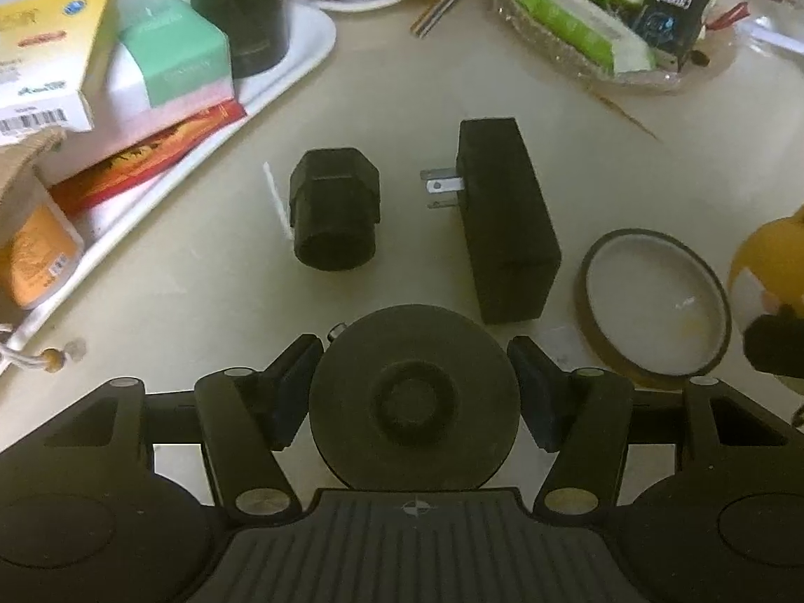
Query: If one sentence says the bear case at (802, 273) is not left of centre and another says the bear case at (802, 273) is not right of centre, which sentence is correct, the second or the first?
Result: The first.
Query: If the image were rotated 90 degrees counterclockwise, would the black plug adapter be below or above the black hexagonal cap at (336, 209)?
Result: Above.
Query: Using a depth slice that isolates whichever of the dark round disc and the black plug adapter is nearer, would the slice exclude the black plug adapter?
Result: Yes.
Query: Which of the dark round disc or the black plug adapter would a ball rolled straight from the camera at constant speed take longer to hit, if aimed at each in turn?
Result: The black plug adapter.
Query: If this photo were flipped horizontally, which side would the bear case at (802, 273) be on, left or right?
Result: Left.
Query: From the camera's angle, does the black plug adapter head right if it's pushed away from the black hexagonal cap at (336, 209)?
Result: Yes.
